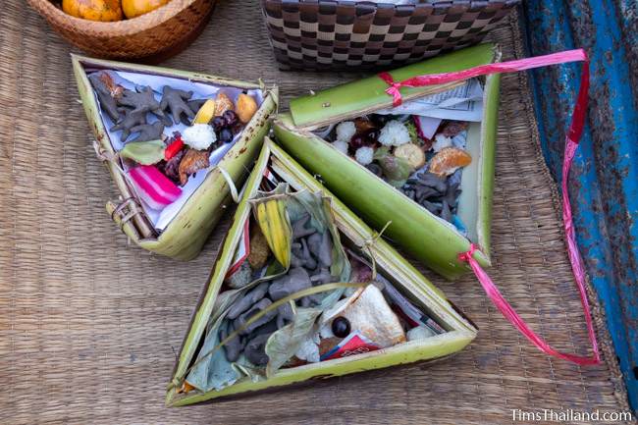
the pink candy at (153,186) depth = 0.81m
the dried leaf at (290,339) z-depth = 0.74m
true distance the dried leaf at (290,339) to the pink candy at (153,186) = 0.22m
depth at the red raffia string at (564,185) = 0.82m
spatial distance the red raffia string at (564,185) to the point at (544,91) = 0.16m
